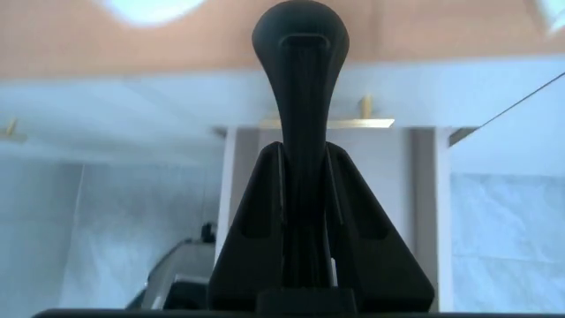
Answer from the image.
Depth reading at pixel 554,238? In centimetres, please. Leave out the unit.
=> 79.2
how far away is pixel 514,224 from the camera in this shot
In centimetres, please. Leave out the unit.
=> 81.7
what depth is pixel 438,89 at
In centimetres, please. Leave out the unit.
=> 29.3
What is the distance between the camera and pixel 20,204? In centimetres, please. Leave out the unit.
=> 93.9
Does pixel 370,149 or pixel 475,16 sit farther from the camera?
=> pixel 370,149
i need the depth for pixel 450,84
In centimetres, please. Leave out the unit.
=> 27.7
